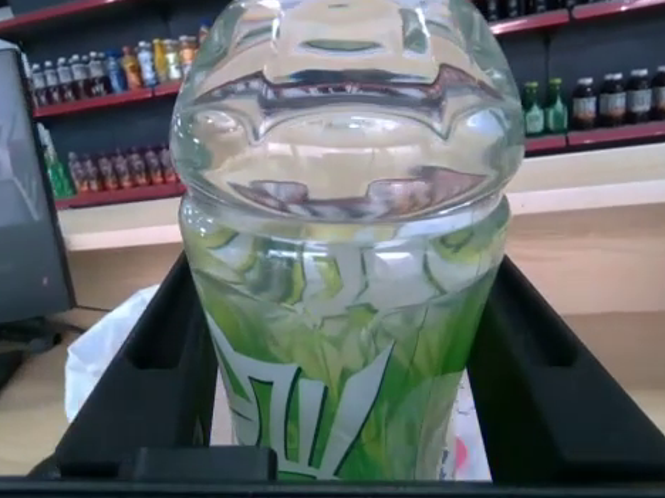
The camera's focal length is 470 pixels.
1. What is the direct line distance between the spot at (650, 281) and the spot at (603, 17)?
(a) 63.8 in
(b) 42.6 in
(a)
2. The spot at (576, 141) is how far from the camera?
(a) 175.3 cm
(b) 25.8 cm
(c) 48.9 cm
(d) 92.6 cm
(a)
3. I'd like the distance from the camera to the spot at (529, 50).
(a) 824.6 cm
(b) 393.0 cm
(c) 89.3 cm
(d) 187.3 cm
(d)
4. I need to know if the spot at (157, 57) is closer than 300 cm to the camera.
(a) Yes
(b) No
(a)
